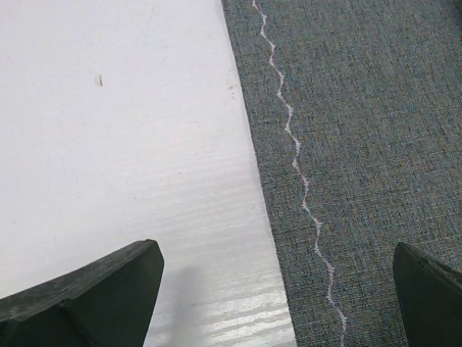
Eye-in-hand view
Given the gripper's current pointing direction, how far ahead of the fingertips is the stitched placemat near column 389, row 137, in mm? Number only.
74
Estimate the left/right move needed to align the gripper with the stitched placemat. In mm, please.
55 right
